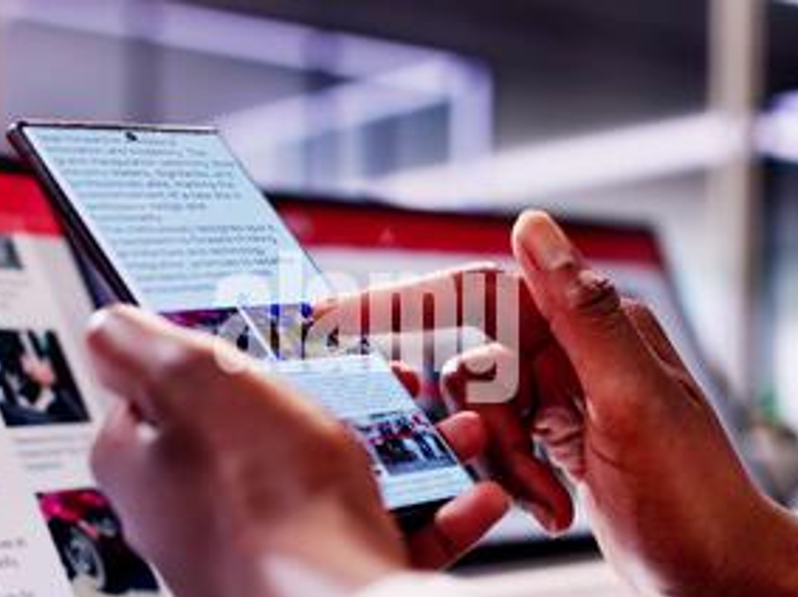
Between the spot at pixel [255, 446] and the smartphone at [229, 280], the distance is 112 mm.
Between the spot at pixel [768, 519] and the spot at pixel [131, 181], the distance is 202 mm.
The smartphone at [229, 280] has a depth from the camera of 527 mm.
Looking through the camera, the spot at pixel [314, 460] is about 426 mm away.
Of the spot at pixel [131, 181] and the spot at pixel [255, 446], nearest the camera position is the spot at pixel [255, 446].
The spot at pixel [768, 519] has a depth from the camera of 549 mm.
